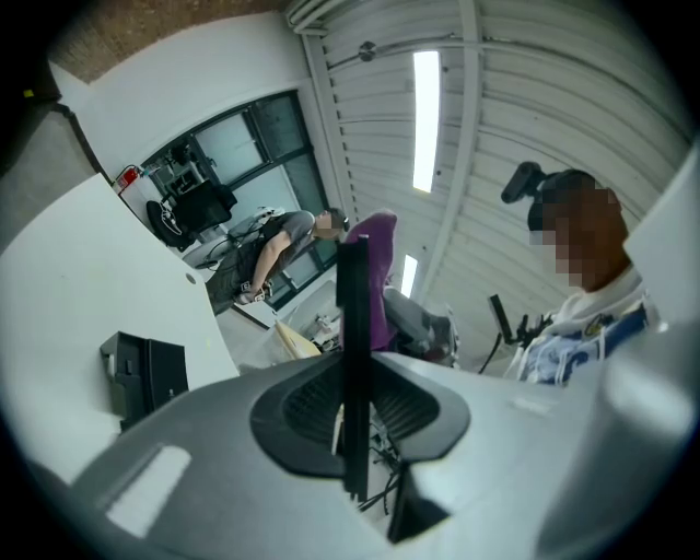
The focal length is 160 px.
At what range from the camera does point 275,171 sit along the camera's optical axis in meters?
2.096

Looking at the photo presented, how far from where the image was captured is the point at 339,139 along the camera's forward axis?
2.072 m

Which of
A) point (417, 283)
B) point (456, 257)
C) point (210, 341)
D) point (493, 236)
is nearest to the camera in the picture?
point (210, 341)

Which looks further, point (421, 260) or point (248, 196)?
point (421, 260)

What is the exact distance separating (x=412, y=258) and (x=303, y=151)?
2.330 metres

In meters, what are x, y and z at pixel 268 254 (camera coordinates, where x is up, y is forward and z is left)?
(0.113, 0.906, 0.481)

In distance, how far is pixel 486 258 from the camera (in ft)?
5.312

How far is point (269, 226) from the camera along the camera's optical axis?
969 mm

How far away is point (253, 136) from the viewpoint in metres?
1.590

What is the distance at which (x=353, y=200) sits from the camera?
2.896 m

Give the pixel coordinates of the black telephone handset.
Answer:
(353,318)

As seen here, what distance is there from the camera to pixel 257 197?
212.4 centimetres

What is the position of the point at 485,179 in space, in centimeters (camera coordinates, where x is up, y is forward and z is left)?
(86.2, 114.1, -123.6)

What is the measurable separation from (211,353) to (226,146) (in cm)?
240.6

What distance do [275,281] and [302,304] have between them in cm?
76.5

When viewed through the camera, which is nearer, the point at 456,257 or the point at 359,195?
the point at 456,257

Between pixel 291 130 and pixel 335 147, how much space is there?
0.705 m

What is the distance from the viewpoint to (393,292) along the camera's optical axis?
0.164 m
